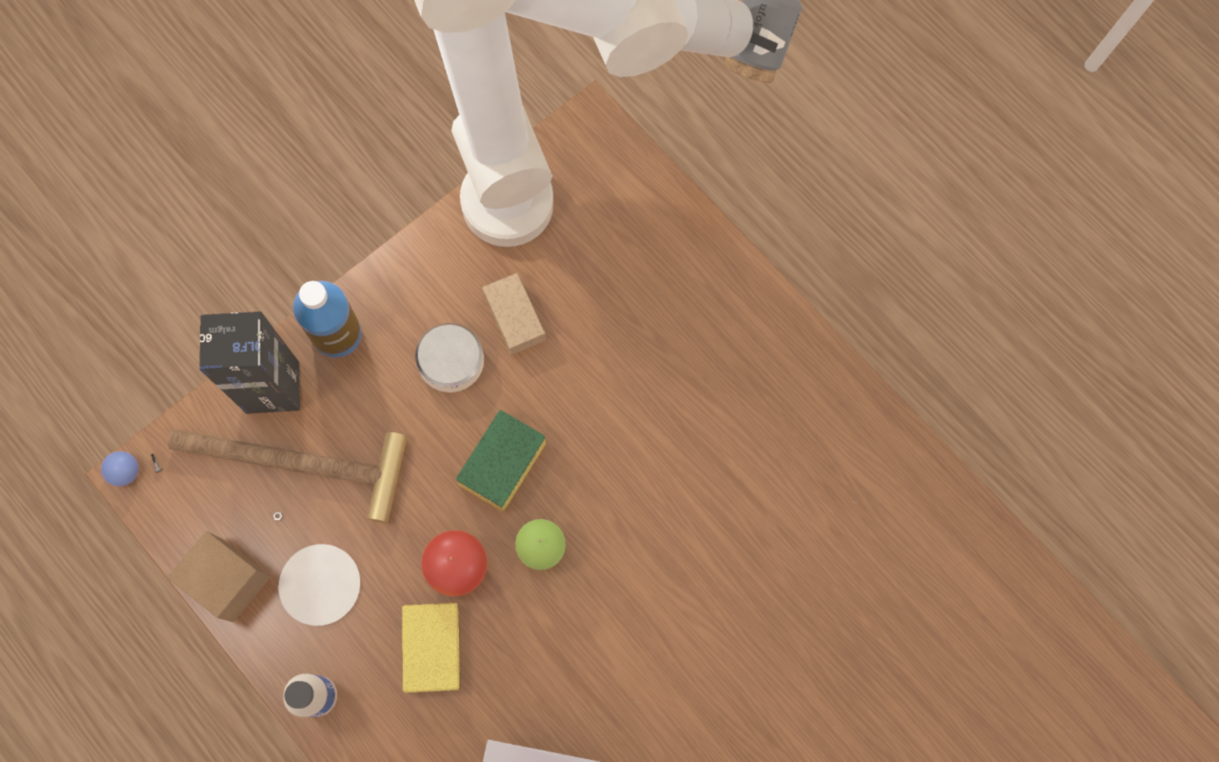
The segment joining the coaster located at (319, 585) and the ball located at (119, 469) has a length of 0.3 m.
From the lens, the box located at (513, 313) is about 1.5 m away.
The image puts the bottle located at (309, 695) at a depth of 1.3 m.
